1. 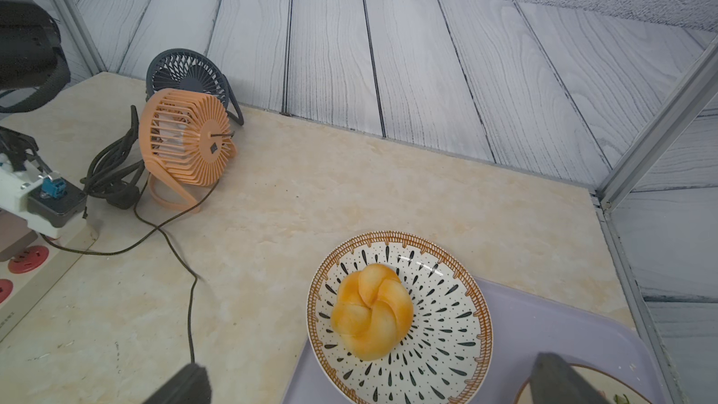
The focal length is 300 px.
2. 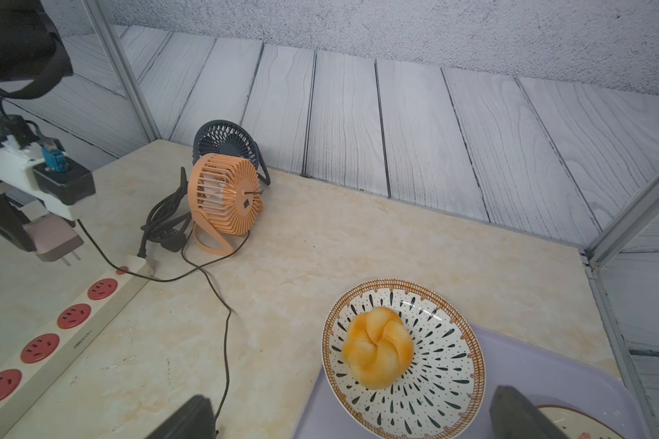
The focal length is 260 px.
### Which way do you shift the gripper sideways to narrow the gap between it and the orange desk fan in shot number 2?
Left.

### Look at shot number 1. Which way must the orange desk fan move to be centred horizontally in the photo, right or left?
Right.

